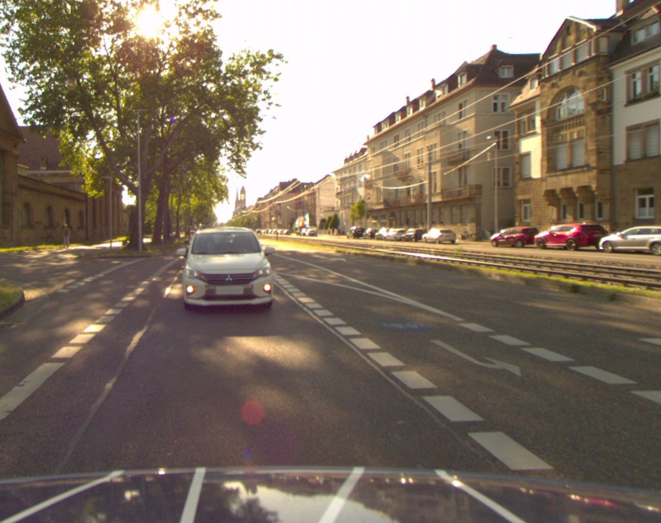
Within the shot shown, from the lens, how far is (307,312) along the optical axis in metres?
8.91

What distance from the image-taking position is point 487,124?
5164cm

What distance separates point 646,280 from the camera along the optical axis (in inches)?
649

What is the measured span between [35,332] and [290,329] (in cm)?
416

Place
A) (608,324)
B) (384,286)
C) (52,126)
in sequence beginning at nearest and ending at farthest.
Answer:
(608,324), (384,286), (52,126)

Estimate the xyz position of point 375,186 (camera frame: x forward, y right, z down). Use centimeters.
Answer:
(7635, 563, -1170)

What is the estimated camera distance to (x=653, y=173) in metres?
34.1

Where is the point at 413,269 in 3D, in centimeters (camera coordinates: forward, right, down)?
(1657, 234, 24)

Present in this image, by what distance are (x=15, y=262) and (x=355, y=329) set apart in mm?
16104

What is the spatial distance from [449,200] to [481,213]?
5.45 meters

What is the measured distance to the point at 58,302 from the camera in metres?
9.12

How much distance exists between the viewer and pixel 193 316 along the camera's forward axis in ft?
26.9

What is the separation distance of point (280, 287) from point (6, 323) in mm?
6605

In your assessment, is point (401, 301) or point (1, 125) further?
point (1, 125)

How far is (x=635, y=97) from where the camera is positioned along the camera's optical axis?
3528 cm

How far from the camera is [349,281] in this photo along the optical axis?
528 inches

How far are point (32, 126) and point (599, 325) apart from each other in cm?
2652

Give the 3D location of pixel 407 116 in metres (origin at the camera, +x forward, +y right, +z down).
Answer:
(67.13, 9.09, -19.48)

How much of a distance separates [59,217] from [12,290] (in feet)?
111

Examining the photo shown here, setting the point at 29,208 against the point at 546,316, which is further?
the point at 29,208

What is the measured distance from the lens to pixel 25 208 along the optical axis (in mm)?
31494

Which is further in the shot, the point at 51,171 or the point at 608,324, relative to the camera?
the point at 51,171

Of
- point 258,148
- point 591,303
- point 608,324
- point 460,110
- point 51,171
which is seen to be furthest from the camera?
point 460,110
